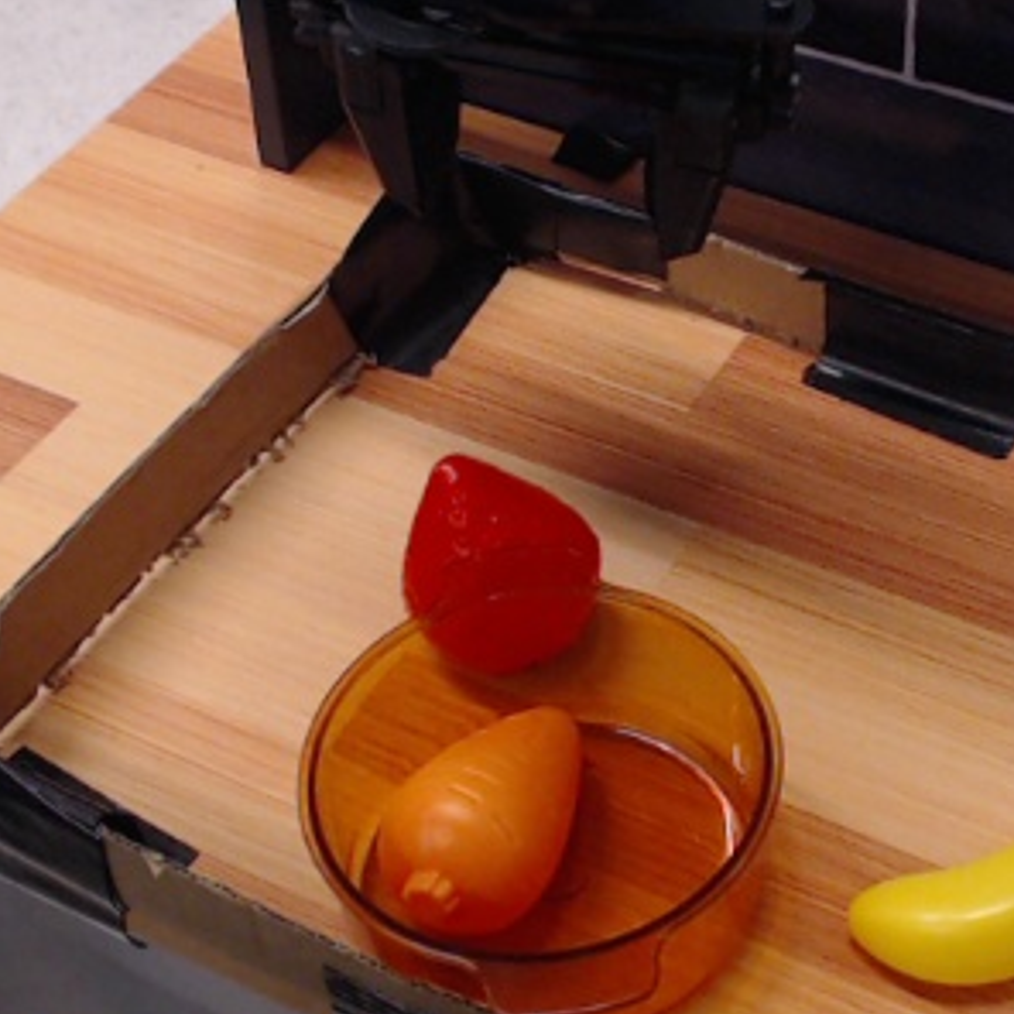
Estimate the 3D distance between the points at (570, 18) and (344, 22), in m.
0.049
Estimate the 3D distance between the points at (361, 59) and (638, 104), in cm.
5.5
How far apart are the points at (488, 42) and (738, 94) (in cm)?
5.1
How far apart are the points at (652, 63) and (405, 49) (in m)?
0.050
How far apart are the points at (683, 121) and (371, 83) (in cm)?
6.4
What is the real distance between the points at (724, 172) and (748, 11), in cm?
3.4
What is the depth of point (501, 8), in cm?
38.8
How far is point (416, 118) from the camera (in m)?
0.431
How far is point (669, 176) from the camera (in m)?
0.414
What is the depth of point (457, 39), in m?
0.409
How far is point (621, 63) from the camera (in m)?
0.407
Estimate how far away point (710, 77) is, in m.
0.400
